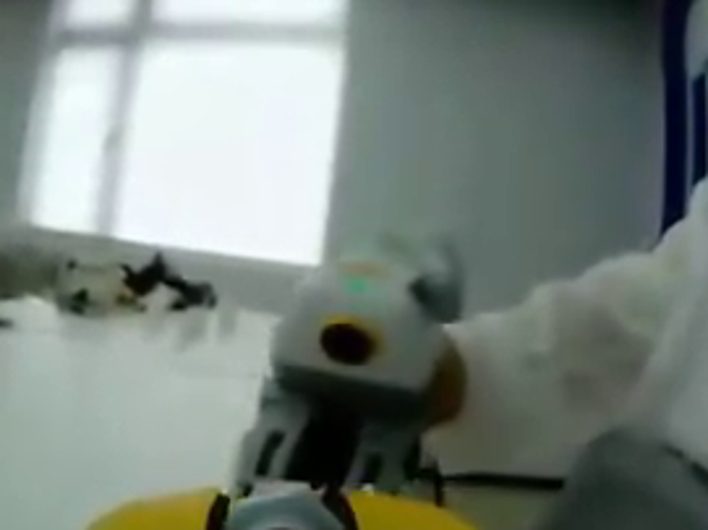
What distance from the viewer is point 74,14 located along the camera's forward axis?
248.3 cm

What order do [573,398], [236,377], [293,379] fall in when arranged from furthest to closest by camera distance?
[236,377] > [573,398] > [293,379]

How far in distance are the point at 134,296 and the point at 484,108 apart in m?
1.73

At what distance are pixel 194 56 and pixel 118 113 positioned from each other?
479mm

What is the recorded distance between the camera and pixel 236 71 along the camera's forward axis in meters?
2.48

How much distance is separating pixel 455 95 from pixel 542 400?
2.31 meters

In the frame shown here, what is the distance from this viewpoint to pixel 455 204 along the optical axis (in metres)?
2.47

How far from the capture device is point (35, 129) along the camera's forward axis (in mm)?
2515

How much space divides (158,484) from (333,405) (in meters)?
0.43

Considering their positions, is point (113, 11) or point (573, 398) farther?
point (113, 11)

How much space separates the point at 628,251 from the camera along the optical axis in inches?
96.39

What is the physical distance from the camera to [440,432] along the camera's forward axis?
348 mm

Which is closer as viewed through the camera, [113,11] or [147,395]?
[147,395]

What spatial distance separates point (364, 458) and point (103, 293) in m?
1.53

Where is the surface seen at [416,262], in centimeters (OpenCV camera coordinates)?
(2.9, -0.1, 25.1)

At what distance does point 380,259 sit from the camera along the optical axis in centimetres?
25.4

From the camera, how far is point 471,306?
249.9 centimetres

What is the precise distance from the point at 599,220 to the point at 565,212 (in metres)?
0.18

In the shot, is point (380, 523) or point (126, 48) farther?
point (126, 48)

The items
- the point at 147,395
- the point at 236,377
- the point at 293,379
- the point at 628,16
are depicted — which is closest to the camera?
the point at 293,379

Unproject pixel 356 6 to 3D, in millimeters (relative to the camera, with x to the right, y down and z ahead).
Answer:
(40, -1231, 2443)

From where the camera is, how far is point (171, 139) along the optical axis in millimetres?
2505

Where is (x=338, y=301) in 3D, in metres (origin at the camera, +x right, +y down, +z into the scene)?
(-0.006, 0.015, 0.233)
